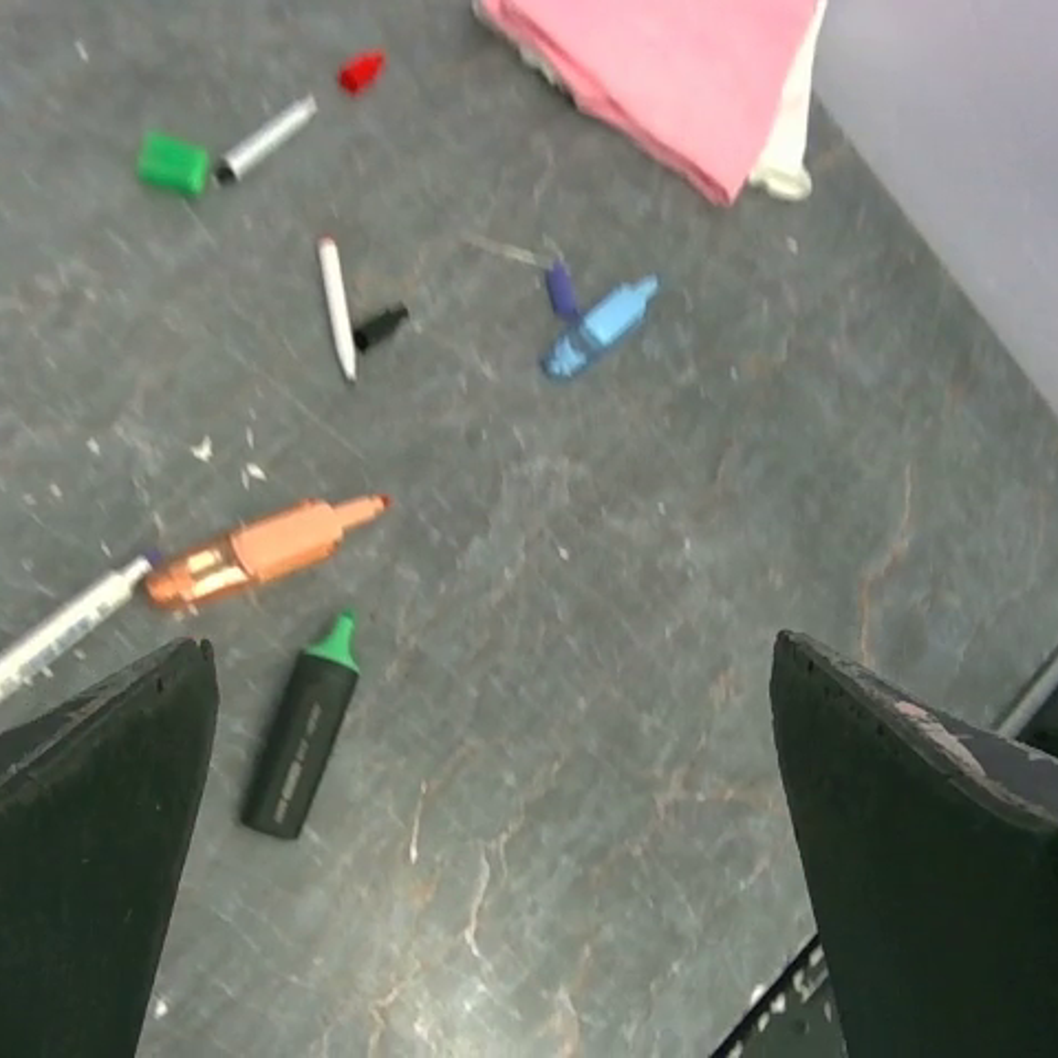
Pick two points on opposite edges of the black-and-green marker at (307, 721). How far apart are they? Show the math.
True span ≈ 9.7 cm
Edges: (265, 831), (350, 610)
Span in the image = √((350 - 265)² + (831 - 610)²) = 237 px
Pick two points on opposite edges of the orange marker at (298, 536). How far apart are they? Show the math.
True span ≈ 11.5 cm
Edges: (151, 597), (388, 500)
Span in the image = √((388 - 151)² + (597 - 500)²) = 256 px
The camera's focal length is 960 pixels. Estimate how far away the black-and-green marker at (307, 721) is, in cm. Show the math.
Depth = focal length · true span / span in the image = 960 · 9.7 / 237 = 39.3 cm
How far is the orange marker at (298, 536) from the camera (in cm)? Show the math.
Depth = focal length · true span / span in the image = 960 · 11.5 / 256 = 43.1 cm
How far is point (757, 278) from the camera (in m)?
0.64
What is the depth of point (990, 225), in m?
0.75
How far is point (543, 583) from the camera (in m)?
0.48
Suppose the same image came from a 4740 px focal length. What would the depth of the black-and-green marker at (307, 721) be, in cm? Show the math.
Depth = focal length · true span / span in the image = 4740 · 9.7 / 237 = 194.0 cm
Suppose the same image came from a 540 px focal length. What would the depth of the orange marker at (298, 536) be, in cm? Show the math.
Depth = focal length · true span / span in the image = 540 · 11.5 / 256 = 24.3 cm
